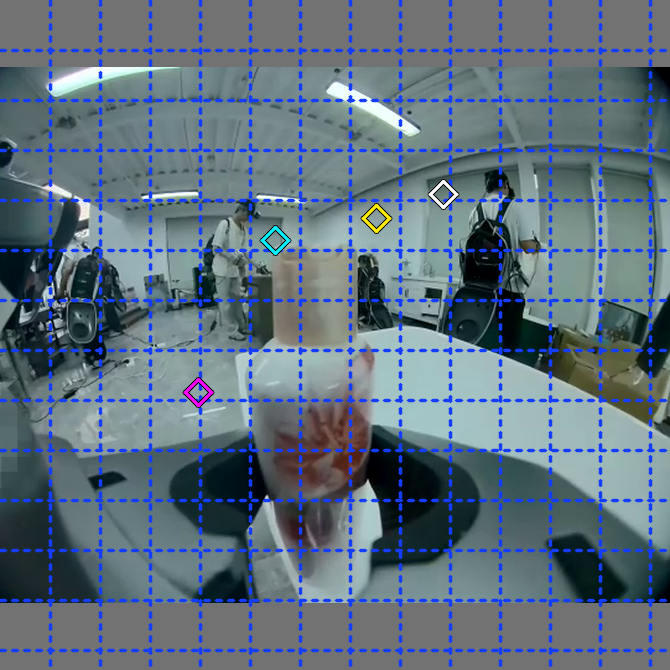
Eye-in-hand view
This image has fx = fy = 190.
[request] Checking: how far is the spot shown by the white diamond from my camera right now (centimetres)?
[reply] 260 cm.
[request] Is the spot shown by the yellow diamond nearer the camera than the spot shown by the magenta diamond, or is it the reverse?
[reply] The spot shown by the magenta diamond.
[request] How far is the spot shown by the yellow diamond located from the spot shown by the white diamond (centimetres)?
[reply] 157 cm.
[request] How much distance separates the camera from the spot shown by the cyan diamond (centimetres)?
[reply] 503 cm.
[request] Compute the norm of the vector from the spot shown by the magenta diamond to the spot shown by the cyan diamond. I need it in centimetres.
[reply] 509 cm.
